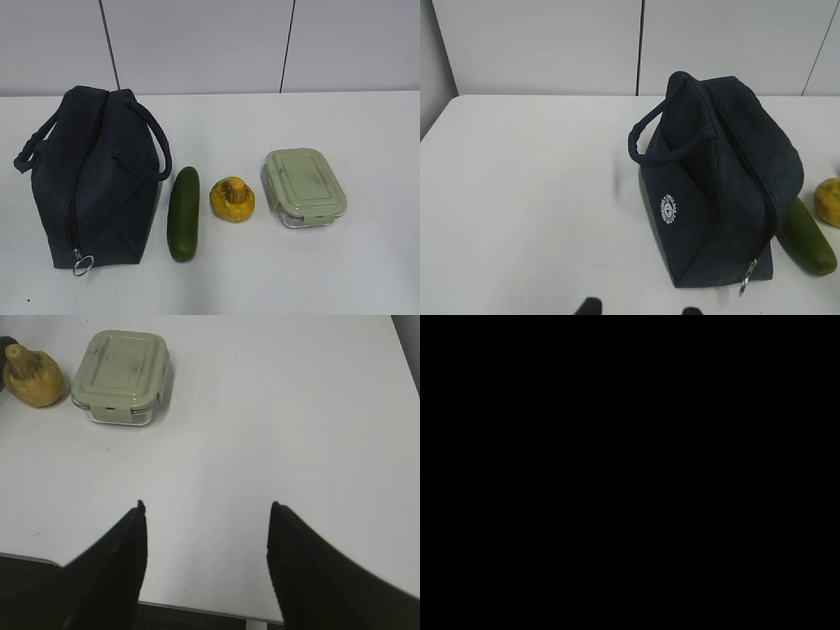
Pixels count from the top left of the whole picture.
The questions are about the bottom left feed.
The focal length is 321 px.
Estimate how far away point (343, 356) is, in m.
0.53
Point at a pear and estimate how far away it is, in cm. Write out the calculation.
Pixel: (31, 374)
Endpoints: (25, 402), (41, 351)
Size in pixels = sqrt((41 - 25)**2 + (402 - 351)**2) = 53 px
Real size ~ 6.7 cm
Distance = focal length * real size / size in pixels = 321 * 6.7 / 53 = 40.6 cm
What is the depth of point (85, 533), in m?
0.34
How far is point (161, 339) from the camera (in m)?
0.44
